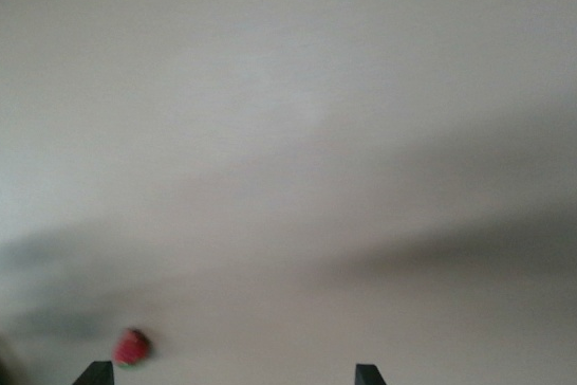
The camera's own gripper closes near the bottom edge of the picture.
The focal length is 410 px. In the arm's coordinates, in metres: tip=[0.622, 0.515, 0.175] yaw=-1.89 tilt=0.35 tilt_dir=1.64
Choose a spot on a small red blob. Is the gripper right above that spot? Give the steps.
Small red blob: pixel (131, 346)
Spot straight below the gripper: (320, 247)
Gap right in the picture ≈ -0.184 m
Gap up in the picture ≈ -0.116 m
Picture right, in the arm's axes = (cos(yaw), sin(yaw)) = (cos(-1.89), sin(-1.89)) = (-0.314, -0.949)
Picture up, in the arm's axes = (-sin(yaw), cos(yaw)) = (0.949, -0.314)
Move = gap right × picture right + gap up × picture up = -0.184 × (-0.314, -0.949) + (-0.116) × (0.949, -0.314) = (-0.052, 0.211) m
Target = tip + move = (0.622, 0.515) + (-0.052, 0.211) = (0.570, 0.726) m
Distance to move = √((-0.052)² + 0.211²) = 0.217 m
Lined up (within 0.02 m)? 0.217 ≥ 0.02, so no
